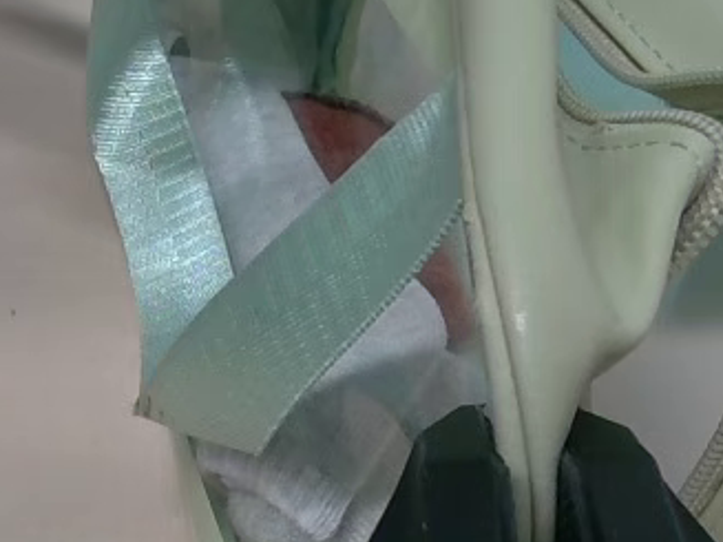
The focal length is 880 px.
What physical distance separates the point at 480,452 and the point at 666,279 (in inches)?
1.20

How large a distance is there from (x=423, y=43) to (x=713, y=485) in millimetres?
68

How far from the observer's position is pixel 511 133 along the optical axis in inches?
3.75

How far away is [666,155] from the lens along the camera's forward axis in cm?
9.4

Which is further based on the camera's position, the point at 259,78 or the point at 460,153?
the point at 259,78

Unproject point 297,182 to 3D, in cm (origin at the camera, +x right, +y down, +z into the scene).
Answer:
(-1.5, -2.0, 20.8)

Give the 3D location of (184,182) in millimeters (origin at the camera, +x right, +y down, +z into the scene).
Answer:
(-40, -20, 204)

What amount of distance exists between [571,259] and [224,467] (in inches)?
3.97

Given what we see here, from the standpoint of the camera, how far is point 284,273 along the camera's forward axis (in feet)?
0.41

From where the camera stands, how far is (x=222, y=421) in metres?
0.14

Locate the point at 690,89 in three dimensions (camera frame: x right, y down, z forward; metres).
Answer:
(0.040, -0.022, 0.103)

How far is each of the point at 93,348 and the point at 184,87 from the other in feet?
0.25

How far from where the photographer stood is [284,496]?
168 mm

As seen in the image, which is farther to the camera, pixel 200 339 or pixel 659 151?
pixel 200 339

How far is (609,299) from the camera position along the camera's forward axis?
8.9cm

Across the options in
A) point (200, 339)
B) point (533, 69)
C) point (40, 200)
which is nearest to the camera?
point (533, 69)

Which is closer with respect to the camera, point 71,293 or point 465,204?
point 465,204

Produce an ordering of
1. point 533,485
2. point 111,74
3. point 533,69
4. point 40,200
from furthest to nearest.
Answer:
point 40,200
point 111,74
point 533,69
point 533,485

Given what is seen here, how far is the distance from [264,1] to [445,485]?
0.553 feet

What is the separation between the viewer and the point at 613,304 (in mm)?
89

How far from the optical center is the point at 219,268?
203 millimetres

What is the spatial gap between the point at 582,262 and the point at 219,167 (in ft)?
0.44

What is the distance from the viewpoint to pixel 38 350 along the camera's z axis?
0.23m
